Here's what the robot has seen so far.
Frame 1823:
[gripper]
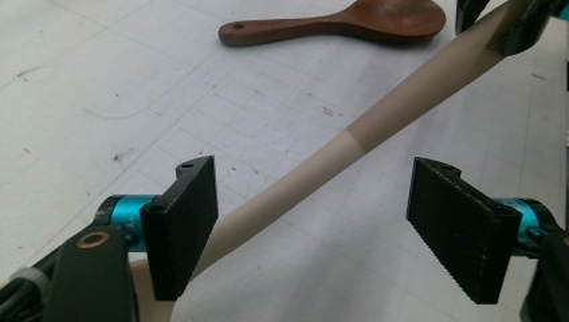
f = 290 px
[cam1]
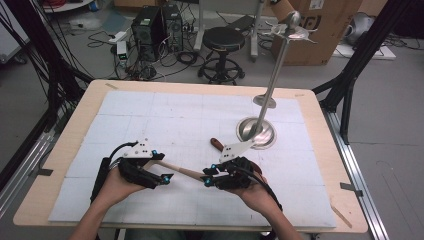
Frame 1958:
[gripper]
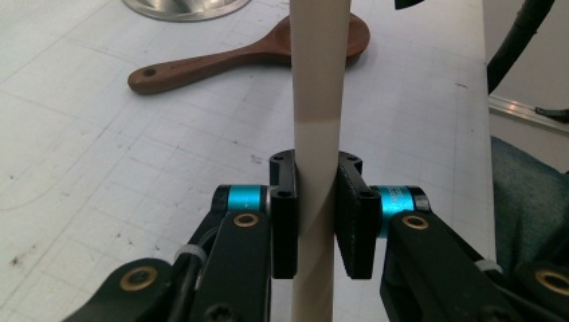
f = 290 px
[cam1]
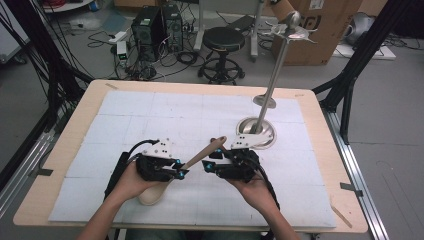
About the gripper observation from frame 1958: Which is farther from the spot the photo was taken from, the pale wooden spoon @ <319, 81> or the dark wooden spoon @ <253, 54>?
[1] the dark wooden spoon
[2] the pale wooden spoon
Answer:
1
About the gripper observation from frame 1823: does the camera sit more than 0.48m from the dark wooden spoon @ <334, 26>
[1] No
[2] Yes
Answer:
1
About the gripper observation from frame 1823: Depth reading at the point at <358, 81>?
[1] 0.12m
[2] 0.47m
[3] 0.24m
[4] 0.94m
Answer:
3
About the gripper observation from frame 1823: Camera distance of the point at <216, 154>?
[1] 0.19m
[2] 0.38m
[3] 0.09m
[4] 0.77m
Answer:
1
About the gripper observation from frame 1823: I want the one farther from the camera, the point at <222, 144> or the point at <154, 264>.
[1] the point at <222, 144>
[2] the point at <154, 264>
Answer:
1
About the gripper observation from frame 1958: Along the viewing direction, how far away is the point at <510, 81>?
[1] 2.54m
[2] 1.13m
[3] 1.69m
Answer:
2
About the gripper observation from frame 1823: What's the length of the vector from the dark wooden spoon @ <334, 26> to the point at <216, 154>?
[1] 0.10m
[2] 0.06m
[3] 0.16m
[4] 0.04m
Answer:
3
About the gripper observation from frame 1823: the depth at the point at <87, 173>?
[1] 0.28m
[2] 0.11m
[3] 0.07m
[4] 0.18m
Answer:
4
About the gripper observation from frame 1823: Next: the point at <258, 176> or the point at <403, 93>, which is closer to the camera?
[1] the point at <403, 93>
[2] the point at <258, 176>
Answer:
1
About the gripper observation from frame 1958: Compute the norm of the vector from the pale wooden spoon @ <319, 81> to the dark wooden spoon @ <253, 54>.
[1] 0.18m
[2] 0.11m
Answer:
1
